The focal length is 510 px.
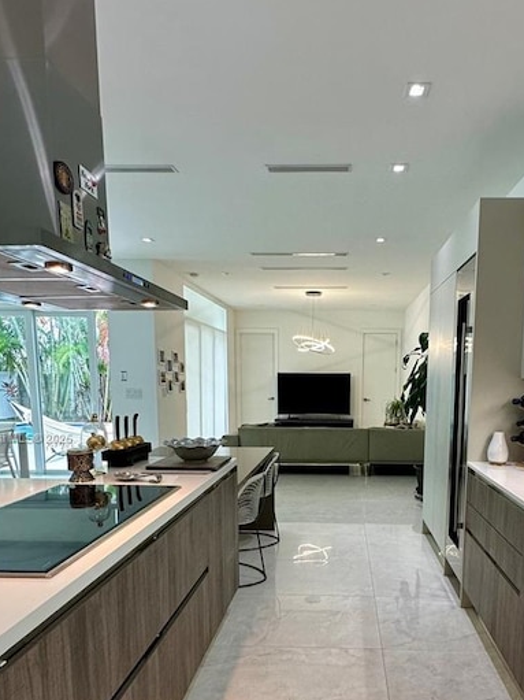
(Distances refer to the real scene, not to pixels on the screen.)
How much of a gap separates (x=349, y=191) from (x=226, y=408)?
284 inches

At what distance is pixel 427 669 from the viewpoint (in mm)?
2208

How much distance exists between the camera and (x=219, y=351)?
35.2ft

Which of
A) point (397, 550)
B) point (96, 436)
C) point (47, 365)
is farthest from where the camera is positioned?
point (47, 365)

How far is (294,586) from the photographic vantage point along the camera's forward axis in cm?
328

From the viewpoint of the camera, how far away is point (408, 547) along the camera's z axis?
4052 mm

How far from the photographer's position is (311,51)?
257cm

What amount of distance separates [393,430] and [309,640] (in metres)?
4.81

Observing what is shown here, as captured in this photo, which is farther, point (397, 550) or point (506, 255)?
point (397, 550)

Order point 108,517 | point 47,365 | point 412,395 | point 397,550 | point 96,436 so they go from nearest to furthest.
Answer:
point 108,517 < point 96,436 < point 397,550 < point 412,395 < point 47,365

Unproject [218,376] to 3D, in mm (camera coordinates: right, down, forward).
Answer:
(-828, 615, 10581)

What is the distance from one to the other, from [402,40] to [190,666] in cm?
288

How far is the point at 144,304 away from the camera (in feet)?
8.74

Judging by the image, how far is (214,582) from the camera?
8.44ft

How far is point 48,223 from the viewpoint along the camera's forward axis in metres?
1.86

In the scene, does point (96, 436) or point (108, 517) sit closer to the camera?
point (108, 517)

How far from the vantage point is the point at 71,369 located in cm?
829

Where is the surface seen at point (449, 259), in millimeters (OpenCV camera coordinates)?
(1432, -656, 3869)

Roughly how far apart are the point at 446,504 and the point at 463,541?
535 millimetres

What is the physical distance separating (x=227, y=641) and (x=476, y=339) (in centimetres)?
224

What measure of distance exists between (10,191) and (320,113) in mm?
1866

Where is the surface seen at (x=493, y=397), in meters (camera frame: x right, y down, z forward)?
(1.40, 0.29, 2.92)

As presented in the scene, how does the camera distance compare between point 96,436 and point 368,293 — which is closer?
point 96,436
